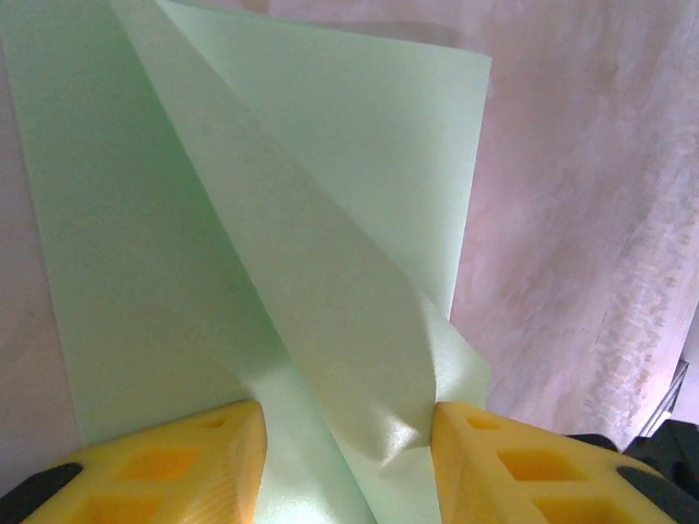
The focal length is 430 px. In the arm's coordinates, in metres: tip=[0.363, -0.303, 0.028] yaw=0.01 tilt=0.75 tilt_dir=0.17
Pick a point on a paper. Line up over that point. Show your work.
Paper: at (173, 302)
Spot straight below the gripper: (346, 422)
Gap right in the image ≈ -0.029 m
Gap up in the image ≈ 0.032 m
Image right, in the arm's axes = (cos(yaw), sin(yaw)) = (cos(0.01), sin(0.01)) = (1.000, 0.010)
Image up, in the arm's axes = (-sin(yaw), cos(yaw)) = (-0.010, 1.000)
Move = gap right · image right + gap up · image up = -0.029 · (1.000, 0.010) + 0.032 · (-0.010, 1.000) = (-0.029, 0.032) m
New position = tip + move = (0.363, -0.303) + (-0.029, 0.032) = (0.334, -0.271) m
Length of the move = √((-0.029)² + 0.032²) = 0.043 m
Lined up to begin with (within 0.02 m)? 0.043 ≥ 0.02, so no
